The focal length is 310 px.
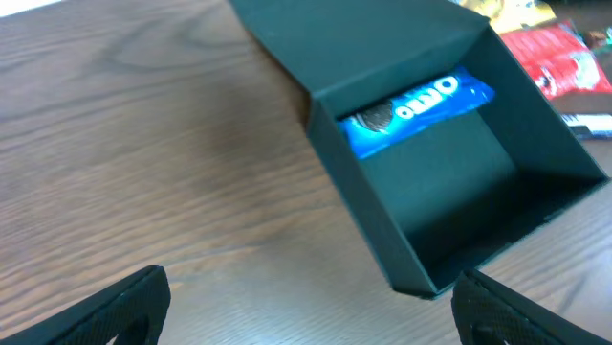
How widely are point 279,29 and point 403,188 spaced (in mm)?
217

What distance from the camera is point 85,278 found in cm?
27.6

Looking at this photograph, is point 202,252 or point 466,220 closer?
point 202,252

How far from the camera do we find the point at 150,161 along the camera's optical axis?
312mm

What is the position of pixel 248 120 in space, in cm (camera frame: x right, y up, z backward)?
(-6.5, 5.7, -33.5)

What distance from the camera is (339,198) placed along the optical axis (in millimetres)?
320

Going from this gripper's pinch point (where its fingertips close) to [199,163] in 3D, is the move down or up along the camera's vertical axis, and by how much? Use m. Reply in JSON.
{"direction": "up", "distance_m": 0.043}

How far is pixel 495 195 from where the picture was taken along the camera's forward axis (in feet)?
1.103

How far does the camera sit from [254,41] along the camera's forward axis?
0.364 m

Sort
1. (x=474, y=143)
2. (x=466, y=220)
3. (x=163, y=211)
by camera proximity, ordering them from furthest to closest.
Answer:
(x=474, y=143) > (x=466, y=220) > (x=163, y=211)

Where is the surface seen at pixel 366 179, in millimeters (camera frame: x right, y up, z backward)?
(46, -5, -248)

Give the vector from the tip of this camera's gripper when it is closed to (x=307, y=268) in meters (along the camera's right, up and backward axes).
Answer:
(0.000, -0.058, -0.203)

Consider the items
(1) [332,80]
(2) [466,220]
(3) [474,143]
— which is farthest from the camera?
(3) [474,143]

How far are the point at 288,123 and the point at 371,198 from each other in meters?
0.133

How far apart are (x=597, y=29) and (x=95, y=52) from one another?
63.6 centimetres

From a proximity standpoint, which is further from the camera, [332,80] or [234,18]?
[234,18]

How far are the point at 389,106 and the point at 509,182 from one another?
0.165 metres

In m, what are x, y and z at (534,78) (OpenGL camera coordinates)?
(0.253, 0.106, -0.344)

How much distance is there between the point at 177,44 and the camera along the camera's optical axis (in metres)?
0.353

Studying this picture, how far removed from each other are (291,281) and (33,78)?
13.46 inches

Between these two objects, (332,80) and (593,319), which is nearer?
(332,80)

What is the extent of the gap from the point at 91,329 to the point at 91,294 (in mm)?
269

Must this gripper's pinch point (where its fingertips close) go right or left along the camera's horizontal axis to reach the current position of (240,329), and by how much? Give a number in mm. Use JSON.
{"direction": "left", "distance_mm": 60}

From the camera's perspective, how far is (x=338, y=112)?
30.9cm

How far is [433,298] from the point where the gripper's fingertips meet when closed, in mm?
170

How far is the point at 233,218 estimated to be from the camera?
11.98 inches

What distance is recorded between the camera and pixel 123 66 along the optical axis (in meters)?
0.338
